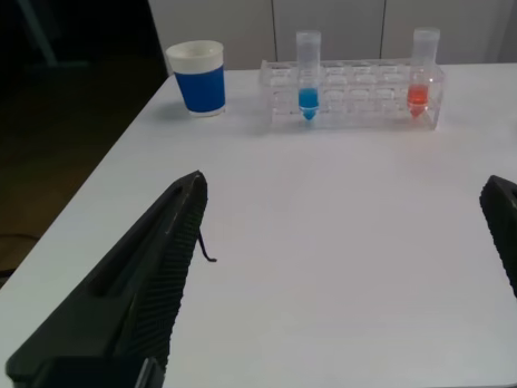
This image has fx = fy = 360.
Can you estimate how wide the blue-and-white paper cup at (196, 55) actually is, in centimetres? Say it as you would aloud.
Six centimetres.

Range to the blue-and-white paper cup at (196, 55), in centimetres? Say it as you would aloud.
Fifty-two centimetres.

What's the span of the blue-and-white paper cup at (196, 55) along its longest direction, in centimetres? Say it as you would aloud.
Eleven centimetres.

